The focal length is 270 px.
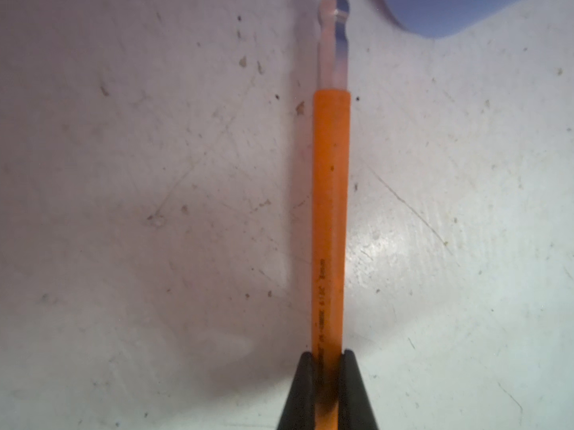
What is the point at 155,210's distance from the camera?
0.087m

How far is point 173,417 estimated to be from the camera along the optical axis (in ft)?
0.340

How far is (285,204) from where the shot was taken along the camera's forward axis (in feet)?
0.297

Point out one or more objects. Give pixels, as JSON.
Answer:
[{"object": "orange hex key", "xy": [331, 211]}]

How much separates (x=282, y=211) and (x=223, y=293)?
3.4 cm

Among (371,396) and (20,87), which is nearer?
(20,87)

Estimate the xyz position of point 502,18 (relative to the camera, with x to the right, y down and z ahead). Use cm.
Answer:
(7.4, -6.3, 8.3)

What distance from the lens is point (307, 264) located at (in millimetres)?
96

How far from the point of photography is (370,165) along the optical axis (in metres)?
0.090

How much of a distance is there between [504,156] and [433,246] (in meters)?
0.043

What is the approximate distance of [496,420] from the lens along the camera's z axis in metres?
0.126

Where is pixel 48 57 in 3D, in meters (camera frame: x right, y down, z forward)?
(-0.060, -0.037, 0.077)

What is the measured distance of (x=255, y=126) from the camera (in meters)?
0.084

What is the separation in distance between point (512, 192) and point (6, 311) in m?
0.177

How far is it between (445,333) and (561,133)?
9.1 cm

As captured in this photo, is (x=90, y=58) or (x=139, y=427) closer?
(x=90, y=58)

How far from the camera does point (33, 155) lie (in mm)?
81
